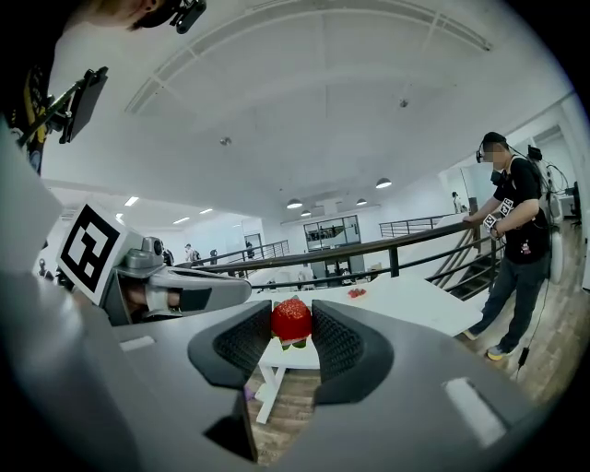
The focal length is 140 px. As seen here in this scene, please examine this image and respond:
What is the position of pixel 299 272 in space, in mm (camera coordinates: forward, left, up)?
(8418, -258, -2377)

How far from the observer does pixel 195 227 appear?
6533mm

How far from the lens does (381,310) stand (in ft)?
1.80

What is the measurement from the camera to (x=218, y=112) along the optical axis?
1.77m

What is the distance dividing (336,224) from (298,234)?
2202mm

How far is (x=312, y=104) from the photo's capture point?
216.9 cm

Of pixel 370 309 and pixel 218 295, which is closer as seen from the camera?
pixel 218 295

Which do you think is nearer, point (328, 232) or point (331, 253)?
point (331, 253)

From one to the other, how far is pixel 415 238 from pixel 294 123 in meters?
3.11

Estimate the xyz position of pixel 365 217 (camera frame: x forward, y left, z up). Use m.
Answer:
(7.241, -3.919, 0.936)

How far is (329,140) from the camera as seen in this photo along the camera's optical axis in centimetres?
327.8

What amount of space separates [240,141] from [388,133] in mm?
4027

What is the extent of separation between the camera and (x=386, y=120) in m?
2.60

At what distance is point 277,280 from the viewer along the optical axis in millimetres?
8342

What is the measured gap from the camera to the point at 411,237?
898 millimetres

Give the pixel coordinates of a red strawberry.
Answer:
(291, 323)

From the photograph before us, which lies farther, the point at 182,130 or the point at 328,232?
the point at 328,232

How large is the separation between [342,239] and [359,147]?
493.3 centimetres
